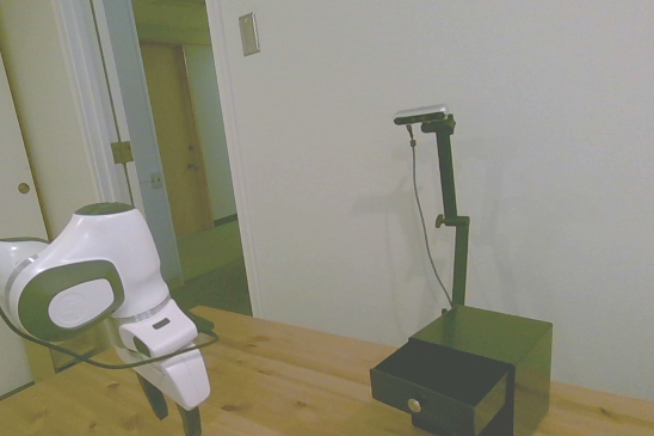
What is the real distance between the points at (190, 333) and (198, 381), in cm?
6.1
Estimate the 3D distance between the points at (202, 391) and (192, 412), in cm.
7.1
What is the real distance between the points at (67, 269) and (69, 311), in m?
0.04
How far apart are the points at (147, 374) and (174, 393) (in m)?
0.07
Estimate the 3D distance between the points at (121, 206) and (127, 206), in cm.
0.8
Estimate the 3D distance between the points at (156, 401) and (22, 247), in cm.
30.1
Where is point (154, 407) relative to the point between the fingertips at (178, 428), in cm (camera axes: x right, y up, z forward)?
-3.9, 2.6, 1.3
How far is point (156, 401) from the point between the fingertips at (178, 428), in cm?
5.1
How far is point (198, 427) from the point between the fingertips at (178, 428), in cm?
5.8
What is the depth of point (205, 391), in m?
0.59
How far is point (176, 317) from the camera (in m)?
0.59
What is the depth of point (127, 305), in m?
0.57
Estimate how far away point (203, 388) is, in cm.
58.9
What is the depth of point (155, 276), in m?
0.59
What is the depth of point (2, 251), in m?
0.57
